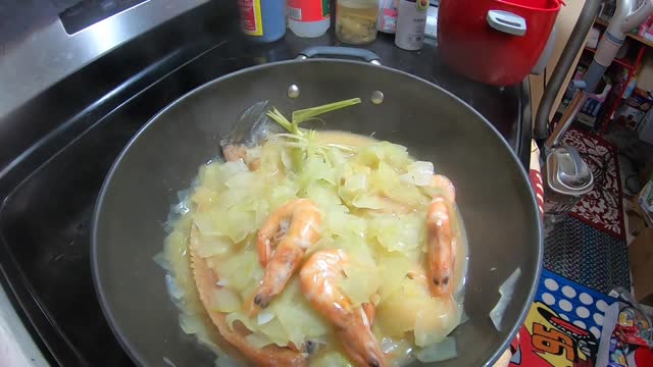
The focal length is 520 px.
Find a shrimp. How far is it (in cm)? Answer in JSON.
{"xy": [441, 237], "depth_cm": 41.3}
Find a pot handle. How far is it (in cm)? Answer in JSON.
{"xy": [340, 53], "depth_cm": 50.5}
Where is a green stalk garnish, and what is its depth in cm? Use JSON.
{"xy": [303, 118], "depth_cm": 51.6}
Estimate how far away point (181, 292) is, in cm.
42.1
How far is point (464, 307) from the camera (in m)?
0.416
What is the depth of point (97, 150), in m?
0.420
